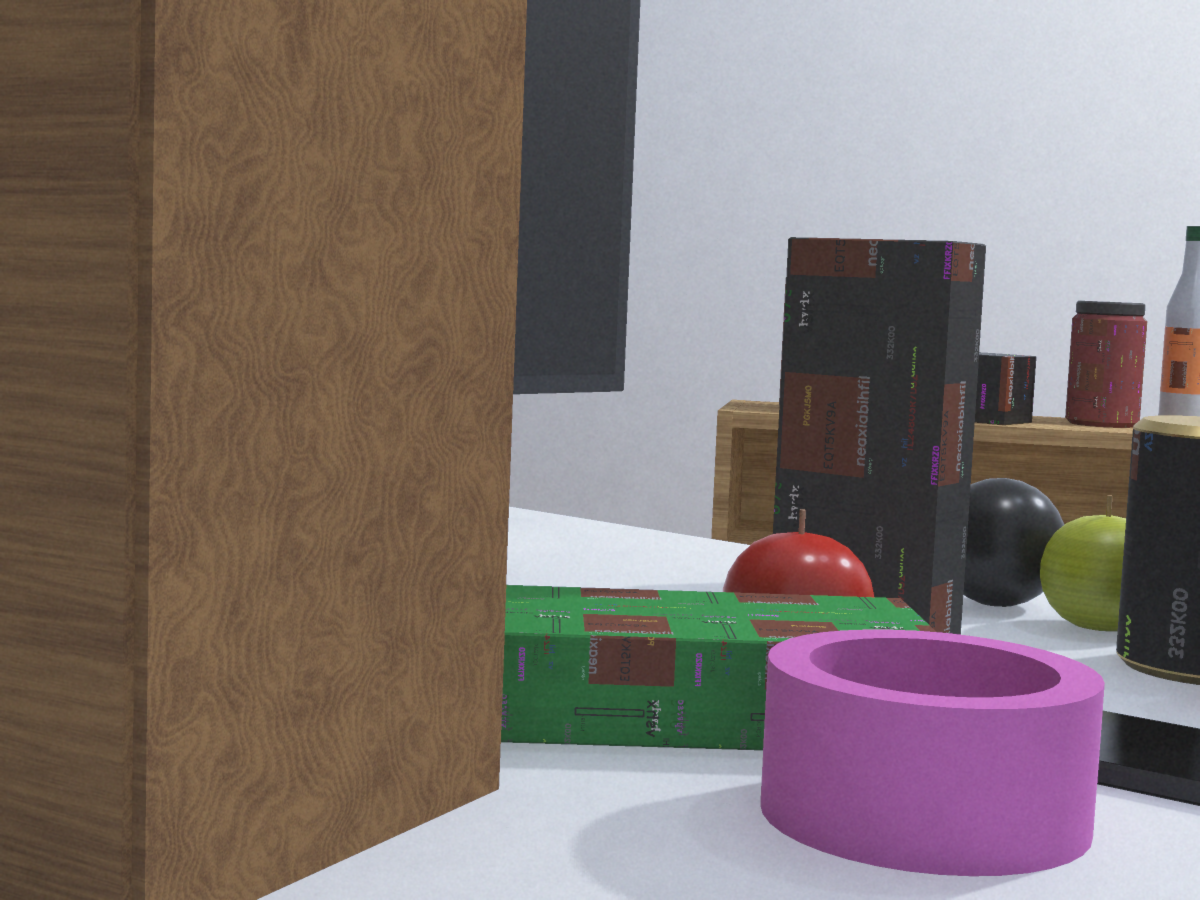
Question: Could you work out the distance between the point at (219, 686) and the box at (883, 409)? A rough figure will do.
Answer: 411 mm

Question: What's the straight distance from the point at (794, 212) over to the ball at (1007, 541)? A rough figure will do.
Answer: 2432 mm

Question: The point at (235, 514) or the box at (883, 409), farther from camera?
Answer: The box at (883, 409)

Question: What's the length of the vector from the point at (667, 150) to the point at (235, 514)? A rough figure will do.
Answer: 2893 mm

